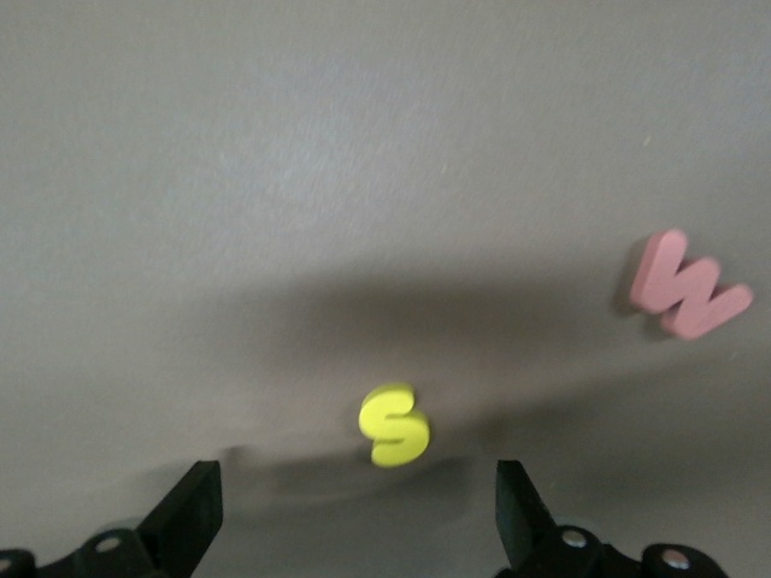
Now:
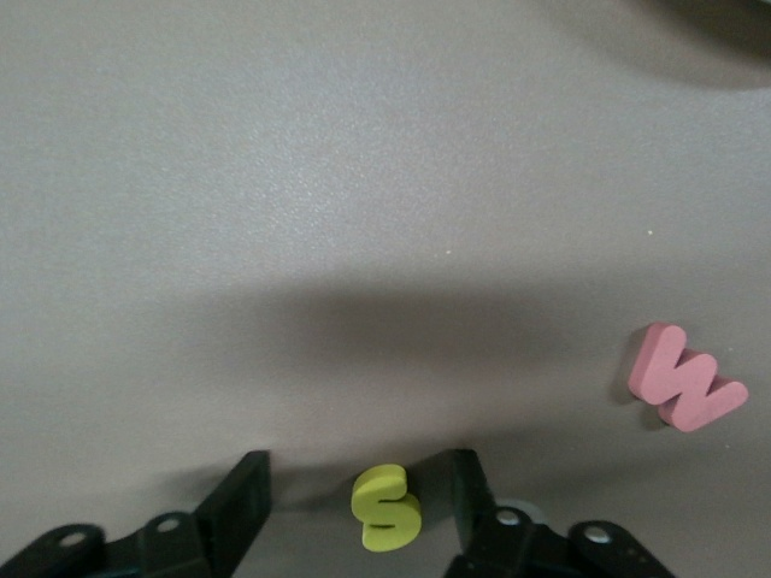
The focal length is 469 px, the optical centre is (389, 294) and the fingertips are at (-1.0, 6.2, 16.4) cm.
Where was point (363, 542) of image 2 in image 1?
[372, 458]
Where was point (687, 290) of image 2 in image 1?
[686, 197]
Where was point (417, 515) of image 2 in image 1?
[425, 430]
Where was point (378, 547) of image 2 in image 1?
[388, 461]
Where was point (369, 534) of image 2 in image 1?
[378, 450]
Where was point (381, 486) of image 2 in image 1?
[388, 401]
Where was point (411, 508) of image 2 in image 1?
[419, 423]
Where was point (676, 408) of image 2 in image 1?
[678, 316]
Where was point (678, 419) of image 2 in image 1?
[681, 326]
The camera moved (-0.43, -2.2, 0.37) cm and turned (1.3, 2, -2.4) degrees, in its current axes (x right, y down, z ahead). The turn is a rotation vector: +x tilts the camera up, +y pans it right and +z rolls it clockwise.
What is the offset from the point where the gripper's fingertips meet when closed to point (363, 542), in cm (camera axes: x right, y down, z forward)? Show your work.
In image 1: (372, 458)
Lens distortion: small
Without the rotation = (372, 458) rotated by (-1.3, -2, 2.4) degrees = (348, 469)
Parallax in y = 469 - 542 = -73 px
Pixels from centre = 469 - 294 = 175 px
Depth = (focal length * move down - pixels from centre * move ahead) / parallax = (469 * (-2.2) - 175 * 0.37) / (-73) = (-1031.8 - 64.75) / (-73) = -1096.55 / (-73) = 15.0 cm
Right of the camera = (x - centre x) * depth / focal length = (363 - 389) * 15.0 / 469 = -0.8 cm
Down from the camera = (y - centre y) * depth / focal length = (542 - 294) * 15.0 / 469 = 7.9 cm
Offset = (right, down, depth) - fingertips = (-0.8, 7.9, 15.0) - (-1.0, 6.2, 16.4) = (0.2, 1.7, -1.4) cm
Between the fingers? maybe
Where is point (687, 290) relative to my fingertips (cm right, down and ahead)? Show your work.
In image 1: (686, 197)
Lens distortion: small
Without the rotation = (686, 197) rotated by (-1.3, -2, 2.4) degrees = (666, 222)
Parallax in y = 222 - 290 = -68 px
Pixels from centre = 222 - 294 = -72 px
Depth = (focal length * move down - pixels from centre * move ahead) / parallax = (469 * (-2.2) - (-72) * 0.37) / (-68) = (-1031.8 - (-26.64)) / (-68) = -1005.16 / (-68) = 14.8 cm
Right of the camera ≈ 9.6 cm
Down from the camera ≈ -0.1 cm
Offset = (right, down, depth) - fingertips = (9.6, -0.1, 14.8) - (-1.0, 6.2, 16.4) = (10.6, -6.3, -1.6) cm
Between the fingers? no
